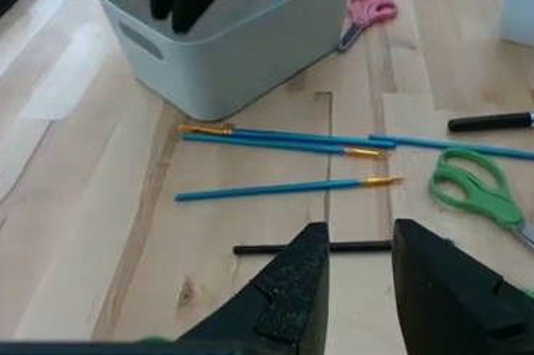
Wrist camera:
Operator: Looking across the image horizontally, which side of the gripper fingers is the black marker at column 527, row 121 on?
Robot: Right
Operator: Which side of the image would the black brush at column 349, row 248 move toward on its way to the black marker at column 527, row 121, the left or the right?
Robot: Right
Operator: To bring the black marker at column 527, row 121 over to the black brush at column 349, row 248, does the robot need to move it down or up in the image?
Robot: Down
